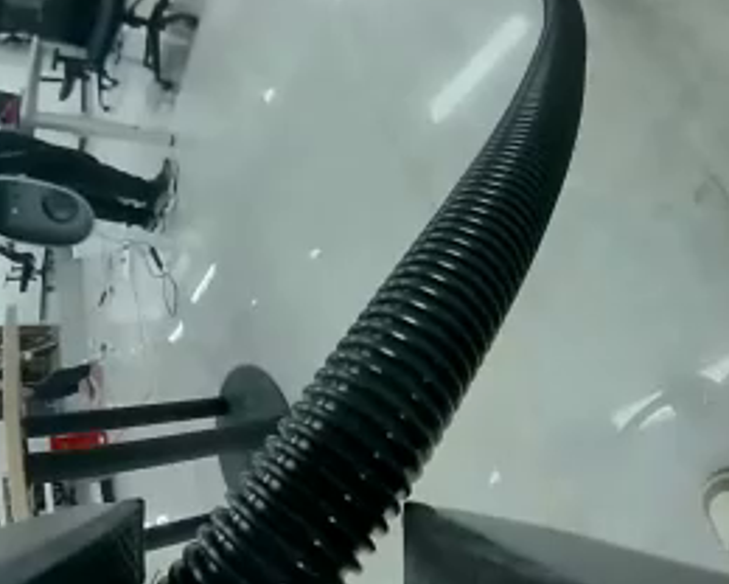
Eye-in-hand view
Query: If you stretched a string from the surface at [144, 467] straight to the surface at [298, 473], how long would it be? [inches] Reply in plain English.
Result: Between the surface at [144, 467] and the surface at [298, 473], the distance is 40.5 in.
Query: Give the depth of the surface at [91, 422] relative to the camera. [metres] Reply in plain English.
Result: The surface at [91, 422] has a depth from the camera of 1.124 m.
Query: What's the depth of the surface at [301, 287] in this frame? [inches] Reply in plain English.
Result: From where the picture was taken, the surface at [301, 287] is about 44.3 in away.
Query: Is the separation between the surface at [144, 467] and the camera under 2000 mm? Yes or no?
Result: yes
